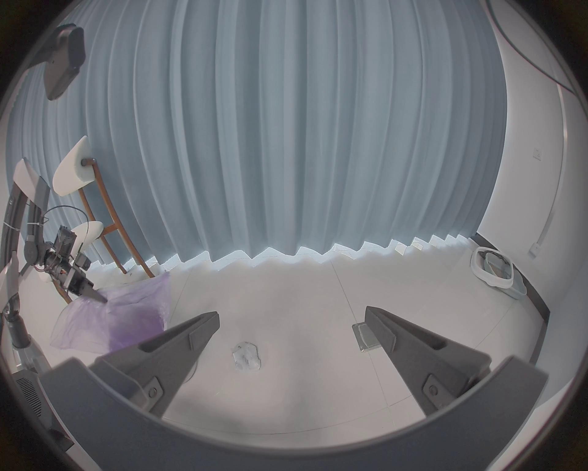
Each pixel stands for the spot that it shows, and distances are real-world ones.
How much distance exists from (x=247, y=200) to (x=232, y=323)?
1.681 ft

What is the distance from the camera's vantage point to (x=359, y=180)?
2.257 ft

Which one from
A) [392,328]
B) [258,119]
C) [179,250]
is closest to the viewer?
[392,328]

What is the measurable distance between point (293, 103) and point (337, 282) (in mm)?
767

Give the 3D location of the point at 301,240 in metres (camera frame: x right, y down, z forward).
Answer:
(0.040, 0.023, 0.855)

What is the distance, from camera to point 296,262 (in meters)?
0.853

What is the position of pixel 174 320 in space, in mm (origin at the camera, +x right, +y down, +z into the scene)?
(-518, 362, 534)

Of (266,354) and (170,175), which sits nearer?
(266,354)

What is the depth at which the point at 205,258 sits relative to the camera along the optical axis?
87.2cm

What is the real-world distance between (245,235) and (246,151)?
38.4cm

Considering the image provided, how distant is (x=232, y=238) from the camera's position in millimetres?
834

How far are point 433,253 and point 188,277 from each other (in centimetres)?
151.4

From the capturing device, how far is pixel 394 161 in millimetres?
626

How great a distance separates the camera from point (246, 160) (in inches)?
22.82

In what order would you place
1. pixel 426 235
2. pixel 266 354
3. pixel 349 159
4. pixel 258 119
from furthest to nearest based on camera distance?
1. pixel 426 235
2. pixel 349 159
3. pixel 258 119
4. pixel 266 354

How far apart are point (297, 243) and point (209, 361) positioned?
2.125 feet

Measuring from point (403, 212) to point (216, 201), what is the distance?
0.975 m

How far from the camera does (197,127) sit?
1.580 ft

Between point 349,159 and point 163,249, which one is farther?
point 163,249

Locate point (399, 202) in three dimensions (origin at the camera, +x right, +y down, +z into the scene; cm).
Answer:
(55.2, -18.0, 73.4)

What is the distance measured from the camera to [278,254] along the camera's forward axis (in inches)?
35.98

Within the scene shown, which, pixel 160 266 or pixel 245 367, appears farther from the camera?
pixel 160 266

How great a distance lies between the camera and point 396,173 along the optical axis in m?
0.659
